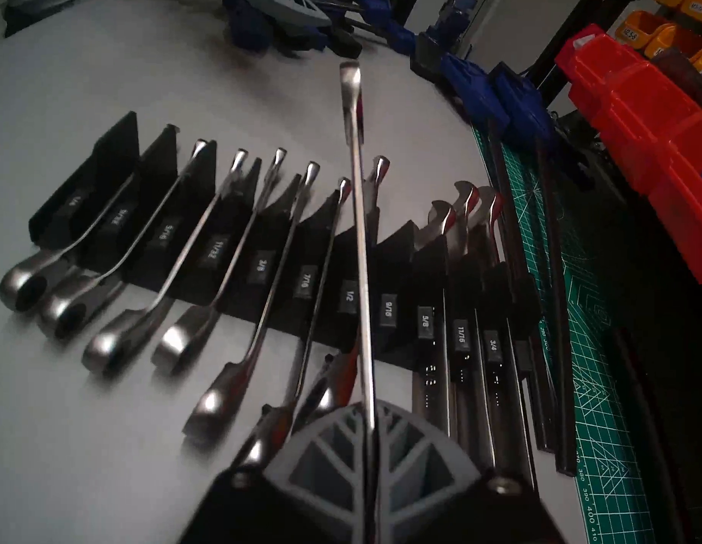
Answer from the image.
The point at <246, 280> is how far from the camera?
14.2 centimetres
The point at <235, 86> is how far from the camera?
27.2 centimetres
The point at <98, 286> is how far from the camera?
12.5 centimetres
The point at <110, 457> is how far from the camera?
10.4 centimetres
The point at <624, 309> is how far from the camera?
29.6 centimetres
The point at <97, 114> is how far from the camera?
19.9 centimetres
